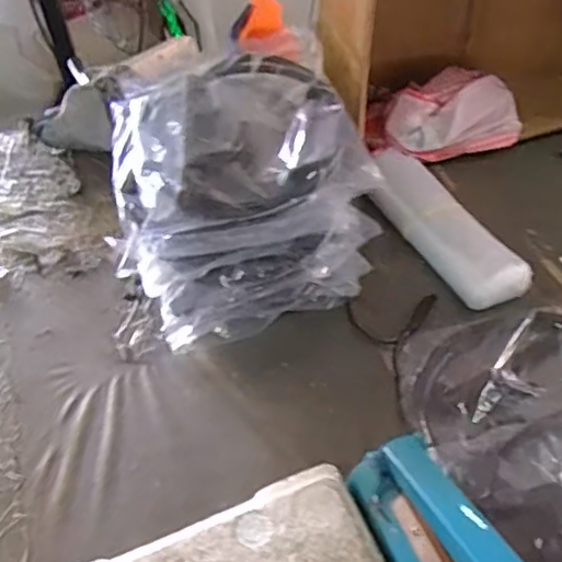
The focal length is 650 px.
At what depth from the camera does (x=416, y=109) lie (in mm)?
870

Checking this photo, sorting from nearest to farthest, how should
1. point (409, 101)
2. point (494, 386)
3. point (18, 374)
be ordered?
point (494, 386)
point (18, 374)
point (409, 101)

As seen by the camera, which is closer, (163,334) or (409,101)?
(163,334)

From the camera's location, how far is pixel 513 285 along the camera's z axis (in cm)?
74.3

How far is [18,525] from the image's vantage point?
2.007 feet

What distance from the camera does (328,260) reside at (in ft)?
2.370

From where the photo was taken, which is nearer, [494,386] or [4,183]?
[494,386]

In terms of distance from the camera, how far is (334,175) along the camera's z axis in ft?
2.206

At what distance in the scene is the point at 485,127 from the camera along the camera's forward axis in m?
0.918

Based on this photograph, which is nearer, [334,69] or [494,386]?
[494,386]

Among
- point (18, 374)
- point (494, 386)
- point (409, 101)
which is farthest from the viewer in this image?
point (409, 101)

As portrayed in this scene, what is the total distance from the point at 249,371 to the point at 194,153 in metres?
0.238

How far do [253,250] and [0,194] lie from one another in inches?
17.63

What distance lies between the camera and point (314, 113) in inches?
28.94

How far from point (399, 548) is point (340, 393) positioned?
0.208 meters

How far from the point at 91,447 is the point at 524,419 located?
44.2 centimetres

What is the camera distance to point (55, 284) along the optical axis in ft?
2.692

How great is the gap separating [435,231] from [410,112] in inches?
6.84

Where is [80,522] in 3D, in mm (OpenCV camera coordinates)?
(-191, 231, 611)

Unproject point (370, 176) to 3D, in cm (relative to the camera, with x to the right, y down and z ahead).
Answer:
(9.4, -10.7, 68.4)

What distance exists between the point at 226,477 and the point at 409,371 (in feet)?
0.732

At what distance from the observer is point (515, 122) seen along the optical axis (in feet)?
3.032

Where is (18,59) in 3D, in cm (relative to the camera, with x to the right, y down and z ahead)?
(-60.4, -50.5, 158.0)
